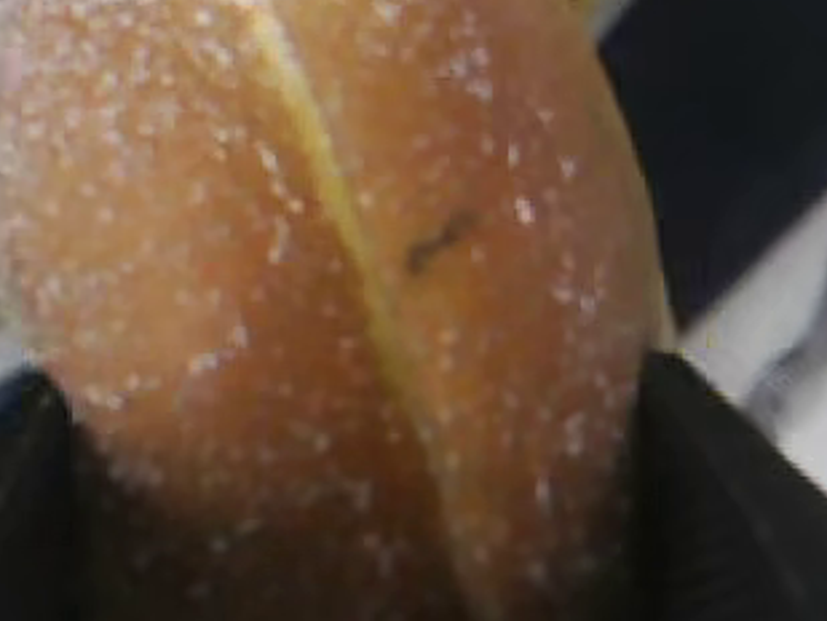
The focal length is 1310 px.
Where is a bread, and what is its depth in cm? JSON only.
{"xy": [325, 277], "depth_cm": 9.4}
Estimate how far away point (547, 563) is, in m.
0.10
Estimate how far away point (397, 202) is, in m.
0.10
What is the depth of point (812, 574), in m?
0.08
